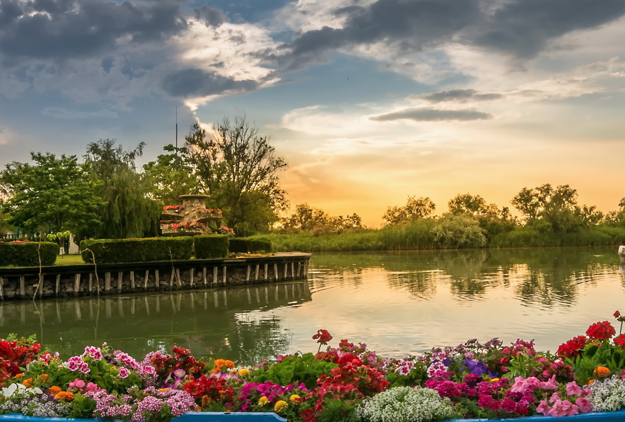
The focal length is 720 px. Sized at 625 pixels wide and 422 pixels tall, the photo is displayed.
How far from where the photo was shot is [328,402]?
10.8 ft

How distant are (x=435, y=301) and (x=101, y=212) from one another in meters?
16.4

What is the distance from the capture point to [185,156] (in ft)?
172

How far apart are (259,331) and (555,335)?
618cm

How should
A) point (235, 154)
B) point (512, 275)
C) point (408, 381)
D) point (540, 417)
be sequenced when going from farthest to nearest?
1. point (235, 154)
2. point (512, 275)
3. point (408, 381)
4. point (540, 417)

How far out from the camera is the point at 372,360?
4051 mm

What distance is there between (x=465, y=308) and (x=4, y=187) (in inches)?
1926

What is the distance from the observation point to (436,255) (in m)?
50.8

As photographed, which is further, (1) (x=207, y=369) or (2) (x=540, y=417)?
(1) (x=207, y=369)

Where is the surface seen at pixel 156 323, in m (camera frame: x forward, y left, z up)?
(17.72, 3.89, -2.81)

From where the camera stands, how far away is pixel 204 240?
1171 inches

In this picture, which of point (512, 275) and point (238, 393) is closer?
point (238, 393)

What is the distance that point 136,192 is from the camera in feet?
106

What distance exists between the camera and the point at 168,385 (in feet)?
12.1

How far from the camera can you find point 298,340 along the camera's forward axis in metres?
14.6

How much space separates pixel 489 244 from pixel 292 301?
37.6m

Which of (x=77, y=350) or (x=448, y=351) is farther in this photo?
(x=77, y=350)

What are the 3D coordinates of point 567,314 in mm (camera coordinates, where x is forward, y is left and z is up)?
(18050, -6204, -2550)

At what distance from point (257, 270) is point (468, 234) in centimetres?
2832

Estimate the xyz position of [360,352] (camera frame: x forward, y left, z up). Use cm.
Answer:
(418, -27, -82)

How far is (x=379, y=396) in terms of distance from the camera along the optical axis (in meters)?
3.33

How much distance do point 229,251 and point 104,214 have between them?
586cm

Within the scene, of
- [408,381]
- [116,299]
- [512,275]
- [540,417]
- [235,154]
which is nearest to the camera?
[540,417]
